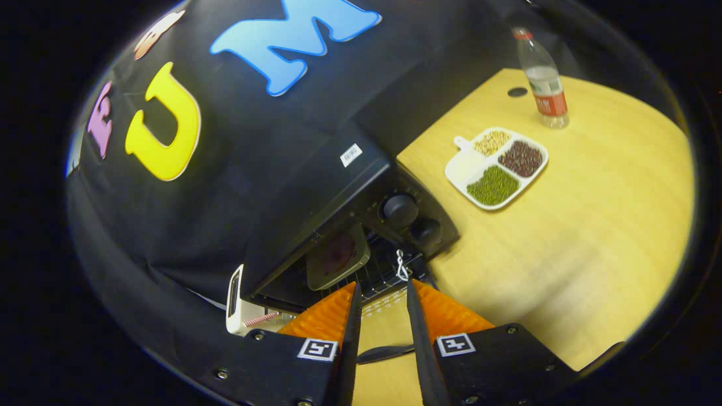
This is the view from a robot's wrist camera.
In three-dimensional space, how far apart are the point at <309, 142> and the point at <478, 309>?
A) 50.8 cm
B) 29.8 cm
A
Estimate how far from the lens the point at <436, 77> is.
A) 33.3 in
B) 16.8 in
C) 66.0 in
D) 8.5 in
B
